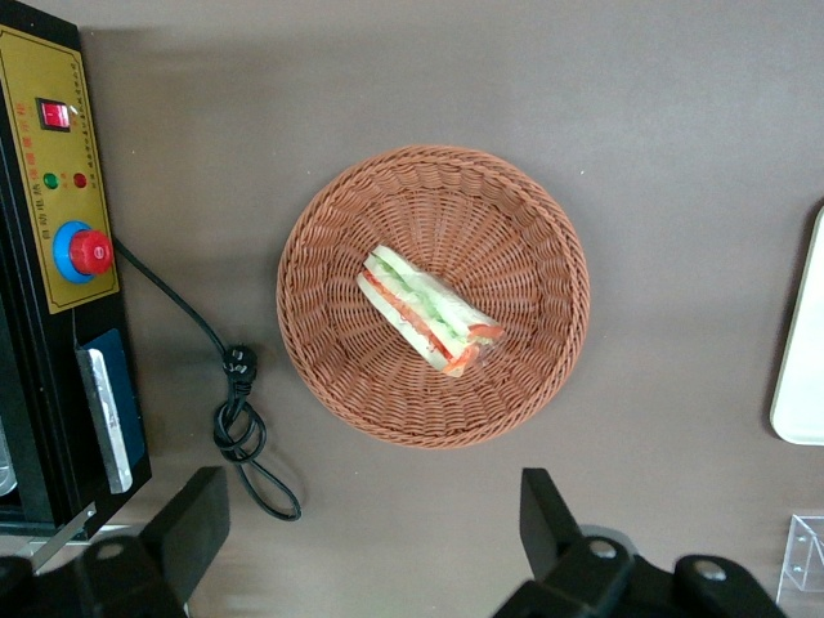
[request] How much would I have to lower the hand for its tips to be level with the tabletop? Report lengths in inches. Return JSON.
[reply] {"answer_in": 14.5}
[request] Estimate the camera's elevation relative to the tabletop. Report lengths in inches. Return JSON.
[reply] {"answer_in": 20.1}
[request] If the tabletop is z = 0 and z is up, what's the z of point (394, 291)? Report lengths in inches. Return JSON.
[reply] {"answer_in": 2.8}
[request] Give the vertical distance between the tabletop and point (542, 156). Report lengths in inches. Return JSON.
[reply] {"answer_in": 0.0}
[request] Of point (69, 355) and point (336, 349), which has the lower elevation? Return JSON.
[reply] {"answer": "point (336, 349)"}
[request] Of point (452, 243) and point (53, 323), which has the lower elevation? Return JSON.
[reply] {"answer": "point (452, 243)"}
